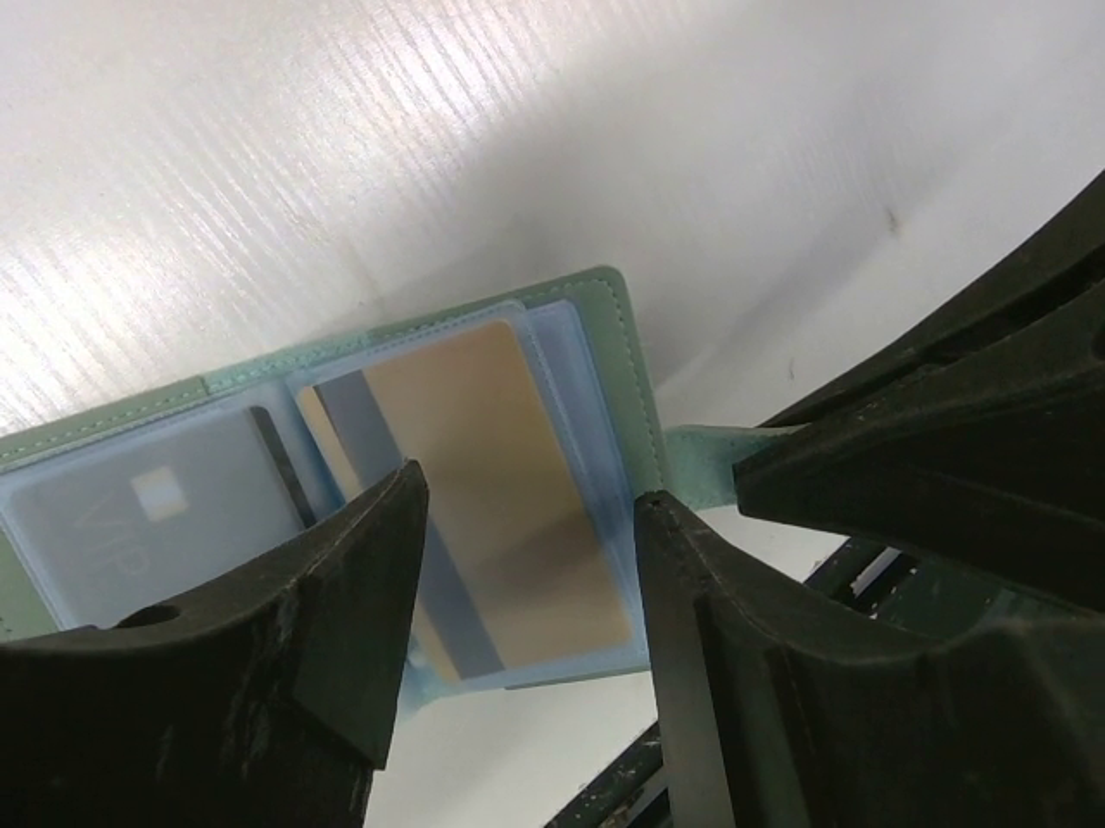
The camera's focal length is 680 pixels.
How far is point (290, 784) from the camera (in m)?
0.08
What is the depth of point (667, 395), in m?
0.20
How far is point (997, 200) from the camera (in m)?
0.24
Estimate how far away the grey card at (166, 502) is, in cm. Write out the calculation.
Physical size ≈ 5.9 cm
Opposite edges: (27, 565), (283, 450)
Size in the image = √((283 - 27)² + (565 - 450)²) = 281 px
Depth = focal length · physical size / size in the image = 680 · 5.9 / 281 = 14.3 cm
